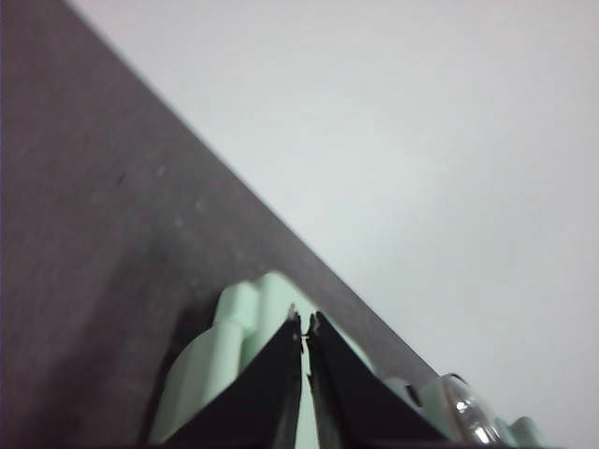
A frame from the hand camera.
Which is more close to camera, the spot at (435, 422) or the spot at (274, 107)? the spot at (435, 422)
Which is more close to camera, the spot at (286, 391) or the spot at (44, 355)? the spot at (286, 391)
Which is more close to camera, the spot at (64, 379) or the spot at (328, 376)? the spot at (328, 376)
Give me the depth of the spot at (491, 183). 77.3 cm
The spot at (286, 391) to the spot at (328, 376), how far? 0.9 cm
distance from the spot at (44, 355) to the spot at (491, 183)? 73.0 cm
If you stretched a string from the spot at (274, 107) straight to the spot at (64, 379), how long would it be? 52.4 cm
